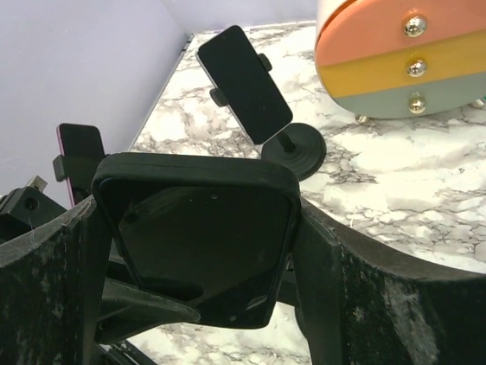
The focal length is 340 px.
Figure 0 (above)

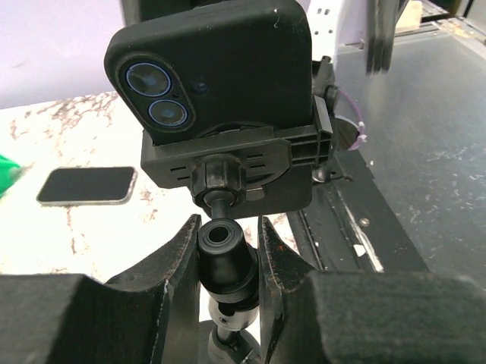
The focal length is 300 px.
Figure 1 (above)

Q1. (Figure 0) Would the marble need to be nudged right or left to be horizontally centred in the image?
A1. Left.

